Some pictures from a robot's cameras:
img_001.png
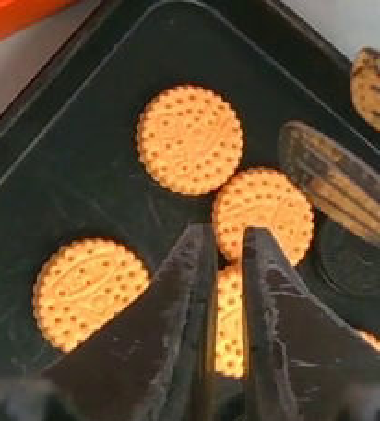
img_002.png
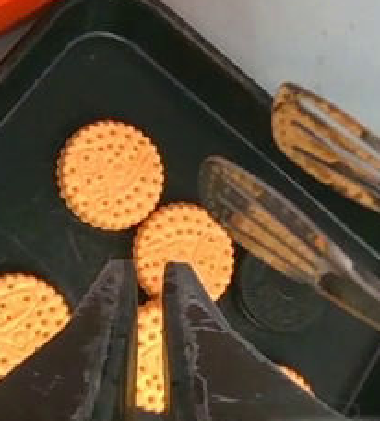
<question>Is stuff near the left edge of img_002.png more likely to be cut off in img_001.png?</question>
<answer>no</answer>
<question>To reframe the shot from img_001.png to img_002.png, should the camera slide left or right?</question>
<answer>right</answer>
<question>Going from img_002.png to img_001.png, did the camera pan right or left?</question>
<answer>left</answer>
